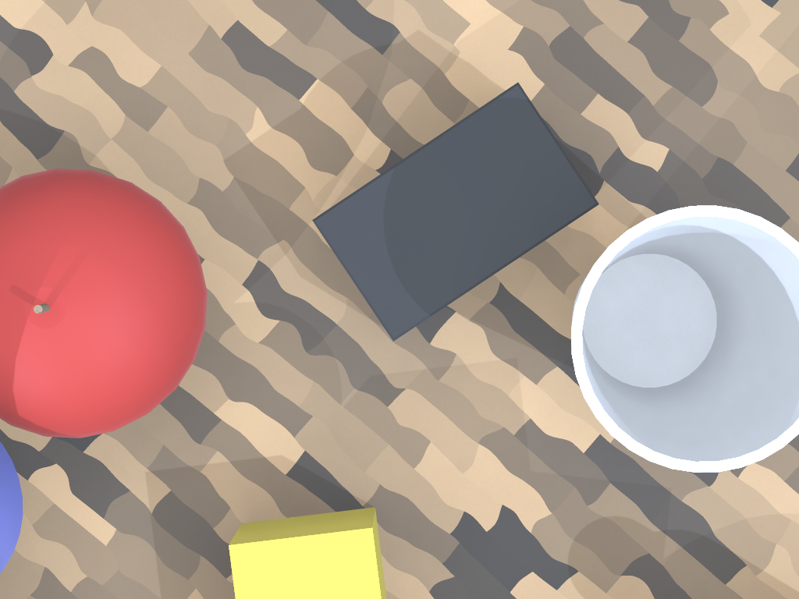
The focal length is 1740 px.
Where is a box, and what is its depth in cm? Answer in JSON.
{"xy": [456, 211], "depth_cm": 53.8}
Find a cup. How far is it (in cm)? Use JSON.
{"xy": [693, 338], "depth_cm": 57.8}
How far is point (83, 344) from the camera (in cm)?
50.8
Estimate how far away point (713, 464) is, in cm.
47.1
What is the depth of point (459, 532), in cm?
58.5
